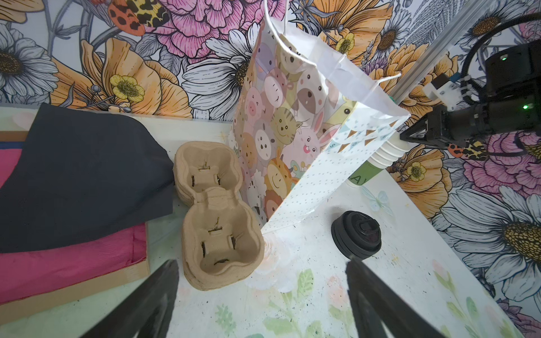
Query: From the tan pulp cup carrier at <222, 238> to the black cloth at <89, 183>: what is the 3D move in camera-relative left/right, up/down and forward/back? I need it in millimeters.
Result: 174 millimetres to the left, 83 millimetres up and 36 millimetres back
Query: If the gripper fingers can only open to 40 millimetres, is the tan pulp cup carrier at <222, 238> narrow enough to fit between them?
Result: No
